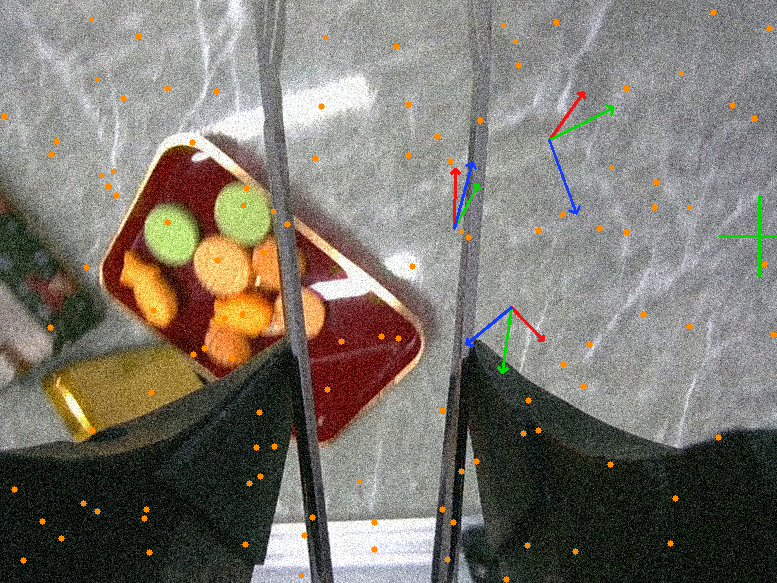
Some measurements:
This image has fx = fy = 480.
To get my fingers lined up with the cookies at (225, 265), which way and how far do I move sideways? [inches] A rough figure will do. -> left by 5 in
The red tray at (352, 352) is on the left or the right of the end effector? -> left
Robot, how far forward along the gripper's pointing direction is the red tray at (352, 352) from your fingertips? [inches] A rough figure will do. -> 5 in
